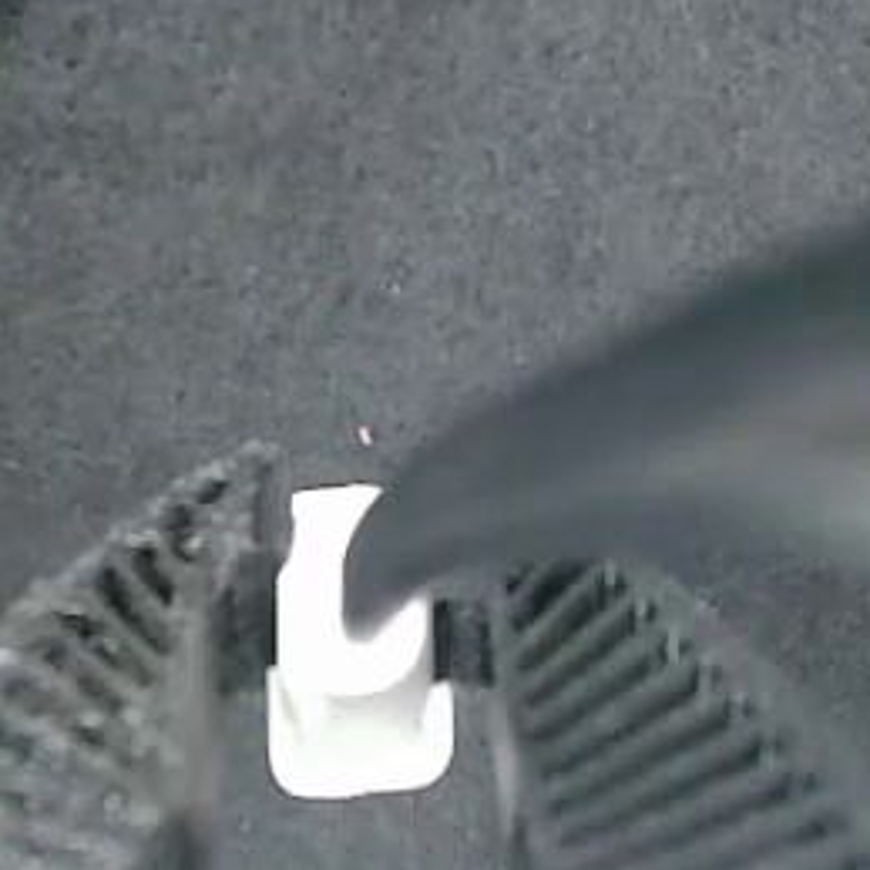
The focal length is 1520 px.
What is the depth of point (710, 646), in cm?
10.4
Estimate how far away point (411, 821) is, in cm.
16.2
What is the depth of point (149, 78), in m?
0.170
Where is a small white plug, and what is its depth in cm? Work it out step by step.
Position in the image: (351, 686)
Edges: (277, 641), (431, 641)
Size in the image = 431 - 277 = 154 px
Physical size ≈ 1.2 cm
Depth = focal length × physical size / size in the image = 1520 × 1.2 / 154 = 11.8 cm
